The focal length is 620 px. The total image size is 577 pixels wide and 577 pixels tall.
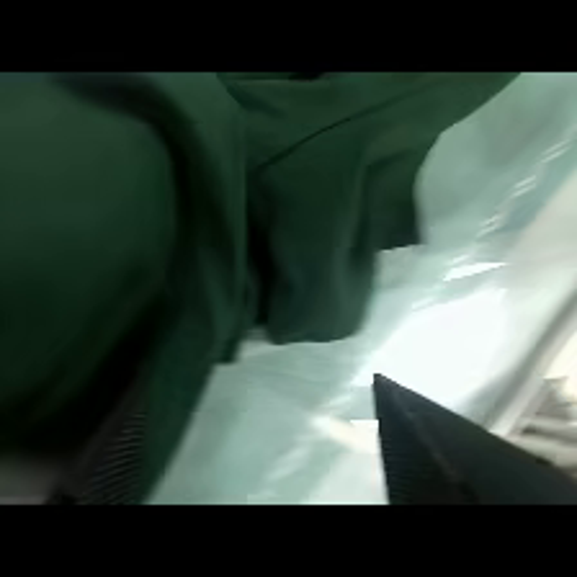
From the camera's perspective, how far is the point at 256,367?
0.28 metres

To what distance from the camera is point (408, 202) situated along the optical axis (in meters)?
0.28

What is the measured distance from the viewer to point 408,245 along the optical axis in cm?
29.5

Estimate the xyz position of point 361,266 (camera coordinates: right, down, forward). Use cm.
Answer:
(4.1, -1.4, 27.6)

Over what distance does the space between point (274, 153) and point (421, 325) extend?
129mm

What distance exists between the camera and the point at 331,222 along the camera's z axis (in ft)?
0.81

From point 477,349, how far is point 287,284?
4.87 inches

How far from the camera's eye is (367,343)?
0.978 ft

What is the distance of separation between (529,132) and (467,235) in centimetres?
7.9

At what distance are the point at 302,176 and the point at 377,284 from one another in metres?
0.09

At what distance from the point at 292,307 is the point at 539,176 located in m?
0.18

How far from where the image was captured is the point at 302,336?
0.28m

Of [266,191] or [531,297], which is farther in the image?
[531,297]

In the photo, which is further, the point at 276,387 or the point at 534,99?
the point at 534,99

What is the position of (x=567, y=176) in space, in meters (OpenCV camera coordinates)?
(0.175, -0.071, 0.362)

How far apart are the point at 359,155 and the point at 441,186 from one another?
0.10m

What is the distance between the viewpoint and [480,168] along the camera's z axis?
335 mm

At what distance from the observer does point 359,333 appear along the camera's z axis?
0.973ft

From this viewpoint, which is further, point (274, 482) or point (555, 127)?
point (555, 127)

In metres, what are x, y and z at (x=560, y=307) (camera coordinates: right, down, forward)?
(0.165, 0.005, 0.349)

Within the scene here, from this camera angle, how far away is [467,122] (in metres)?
0.33
